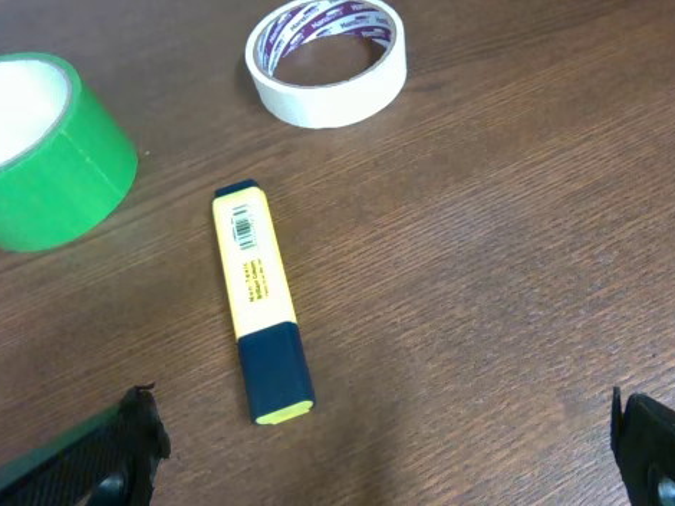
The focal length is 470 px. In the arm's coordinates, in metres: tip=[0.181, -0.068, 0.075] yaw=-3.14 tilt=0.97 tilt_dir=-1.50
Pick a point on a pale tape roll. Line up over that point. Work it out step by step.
Pale tape roll: at (329, 15)
Going straight down, the gripper lands at: (412, 464)
Gap right in the image ≈ -0.049 m
Gap up in the image ≈ 0.253 m
Image right, in the arm's axes = (cos(yaw), sin(yaw)) = (cos(-3.14), sin(-3.14)) = (-1.000, -0.002)
Image up, in the arm's axes = (-sin(yaw), cos(yaw)) = (0.002, -1.000)
Move = gap right * image right + gap up * image up = -0.049 * (-1.000, -0.002) + 0.253 * (0.002, -1.000) = (0.050, -0.253) m
Target = tip + move = (0.181, -0.068) + (0.050, -0.253) = (0.231, -0.321) m
Length of the move = sqrt(0.050^2 + (-0.253)^2) = 0.258 m
Lined up to begin with (within 0.02 m)? 0.258 >= 0.02, so no
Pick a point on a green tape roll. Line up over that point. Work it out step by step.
Green tape roll: at (36, 154)
Going straight down, the gripper lands at: (412, 464)
Gap right in the image ≈ -0.159 m
Gap up in the image ≈ 0.115 m
Image right, in the arm's axes = (cos(yaw), sin(yaw)) = (cos(-3.14), sin(-3.14)) = (-1.000, -0.002)
Image up, in the arm's axes = (-sin(yaw), cos(yaw)) = (0.002, -1.000)
Move = gap right * image right + gap up * image up = -0.159 * (-1.000, -0.002) + 0.115 * (0.002, -1.000) = (0.159, -0.115) m
Target = tip + move = (0.181, -0.068) + (0.159, -0.115) = (0.340, -0.183) m
Length of the move = sqrt(0.159^2 + (-0.115)^2) = 0.196 m
Lined up to begin with (within 0.02 m)? 0.196 >= 0.02, so no
